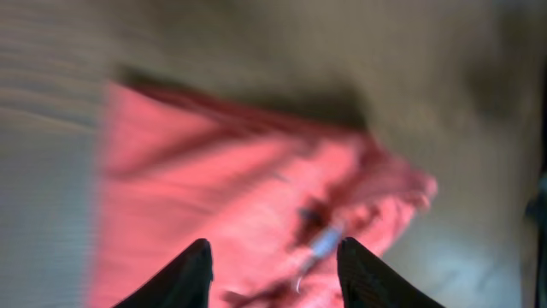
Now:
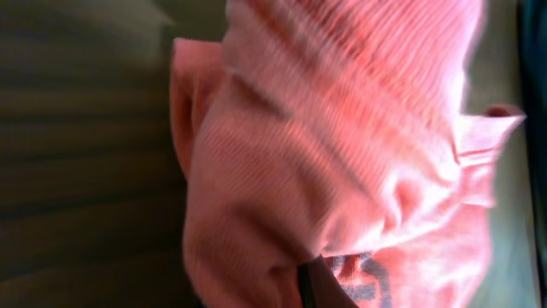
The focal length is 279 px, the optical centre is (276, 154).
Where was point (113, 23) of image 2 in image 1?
[206, 31]
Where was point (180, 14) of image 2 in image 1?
[234, 30]
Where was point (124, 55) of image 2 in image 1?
[207, 44]
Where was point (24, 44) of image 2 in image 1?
[176, 36]
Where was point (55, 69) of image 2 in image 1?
[182, 46]
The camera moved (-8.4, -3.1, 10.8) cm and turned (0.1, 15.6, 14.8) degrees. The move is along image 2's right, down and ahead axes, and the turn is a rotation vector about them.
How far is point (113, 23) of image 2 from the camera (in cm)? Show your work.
In image 1: (206, 31)
Lens distortion: small
Without the rotation = (206, 31) rotated by (-0.1, -15.6, -14.8) degrees = (83, 51)
Disparity in x = 83 − 113 = -30 px
Pixels from centre = 83 − 276 = -193 px
Depth = (focal length × move right − pixels from centre × move ahead) ÷ disparity = (279 × (-8.4) − (-193) × 10.8) ÷ (-30) = (-2343.6 − (-2084.4)) ÷ (-30) = -259.2 ÷ (-30) = 8.6 cm
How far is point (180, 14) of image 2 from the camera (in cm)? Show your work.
In image 1: (234, 30)
Lens distortion: small
Without the rotation = (234, 30) rotated by (-0.1, -15.6, -14.8) degrees = (117, 45)
Disparity in x = 117 − 180 = -63 px
Pixels from centre = 117 − 276 = -159 px
Depth = (focal length × move right − pixels from centre × move ahead) ÷ disparity = (279 × (-8.4) − (-159) × 10.8) ÷ (-63) = (-2343.6 − (-1717.2)) ÷ (-63) = -626.4 ÷ (-63) = 9.9 cm
